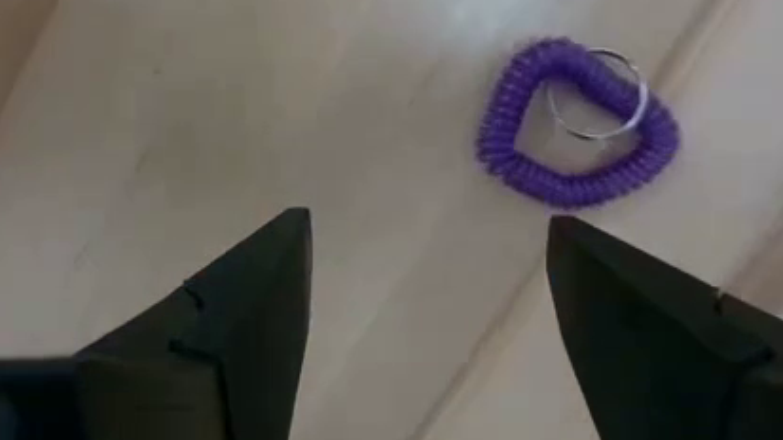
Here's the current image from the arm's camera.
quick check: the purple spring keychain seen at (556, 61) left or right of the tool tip Going by the photo, right.
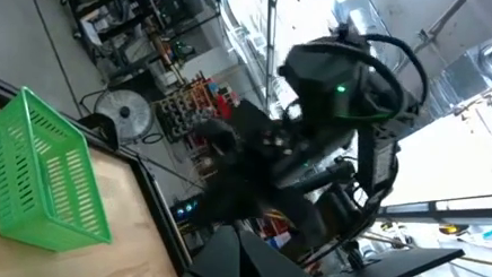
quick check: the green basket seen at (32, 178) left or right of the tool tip Going by the photo, left.
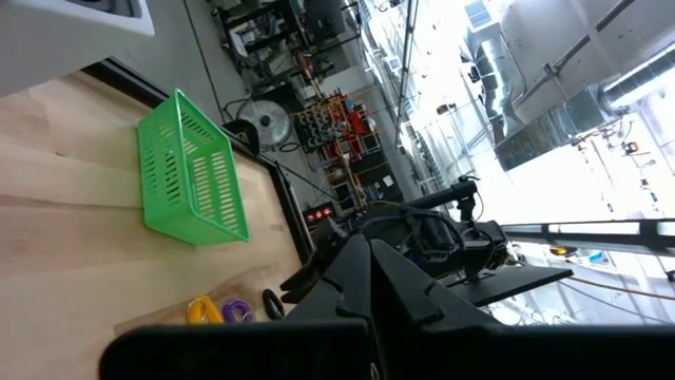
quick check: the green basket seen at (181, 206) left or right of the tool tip Going by the photo, left.
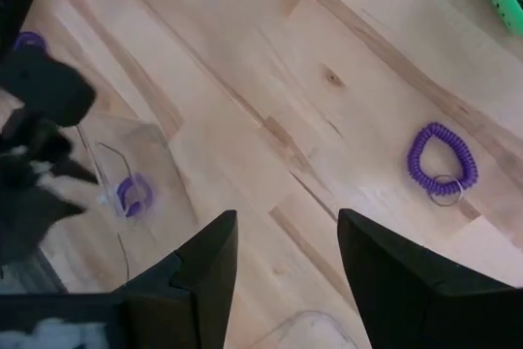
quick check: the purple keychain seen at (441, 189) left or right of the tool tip Going by the photo, right.
